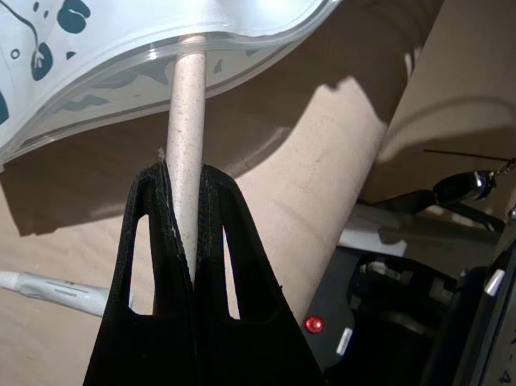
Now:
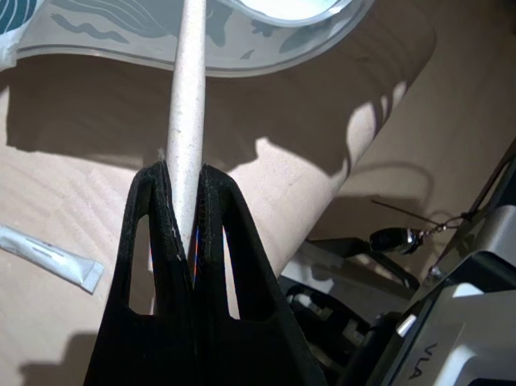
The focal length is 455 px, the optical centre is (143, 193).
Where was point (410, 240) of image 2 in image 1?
[480, 184]
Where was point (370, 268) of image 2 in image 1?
[446, 219]
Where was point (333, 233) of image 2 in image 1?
[391, 192]
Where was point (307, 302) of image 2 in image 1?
[382, 269]
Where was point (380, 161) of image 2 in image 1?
[429, 104]
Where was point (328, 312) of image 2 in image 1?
[408, 275]
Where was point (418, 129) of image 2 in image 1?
[467, 56]
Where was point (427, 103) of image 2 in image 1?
[472, 26]
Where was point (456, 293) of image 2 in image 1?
out of view
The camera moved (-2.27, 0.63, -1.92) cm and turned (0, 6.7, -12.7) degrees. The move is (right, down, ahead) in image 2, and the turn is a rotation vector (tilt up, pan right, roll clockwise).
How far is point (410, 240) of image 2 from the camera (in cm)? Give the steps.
Match in image 1: (480, 184)
Lens distortion: too large to triangulate
Depth: about 49.8 cm
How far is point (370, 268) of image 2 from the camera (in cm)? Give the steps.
Match in image 1: (446, 219)
Lens distortion: small
Without the rotation = (446, 219) rotated by (0, -6.7, 12.7) degrees = (363, 273)
Disparity in x = 363 - 370 = -7 px, too small to triangulate
Depth: about 81.5 cm
